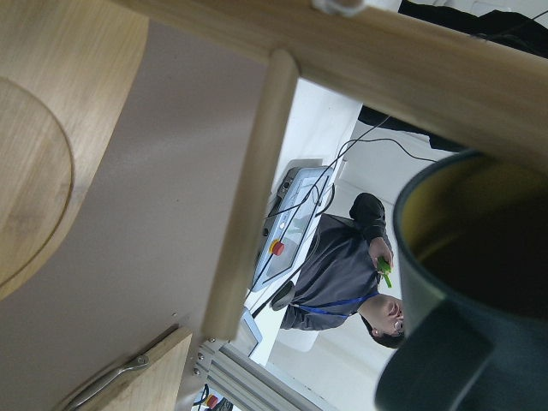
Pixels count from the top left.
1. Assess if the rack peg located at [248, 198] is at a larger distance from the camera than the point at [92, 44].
No.
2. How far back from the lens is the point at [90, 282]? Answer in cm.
28.2 centimeters.
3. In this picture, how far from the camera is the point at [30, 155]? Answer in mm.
188 millimeters.
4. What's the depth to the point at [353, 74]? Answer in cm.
11.3 centimeters.
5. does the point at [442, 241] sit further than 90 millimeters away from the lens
Yes.
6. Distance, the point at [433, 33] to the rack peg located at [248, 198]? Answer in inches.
2.6 inches.
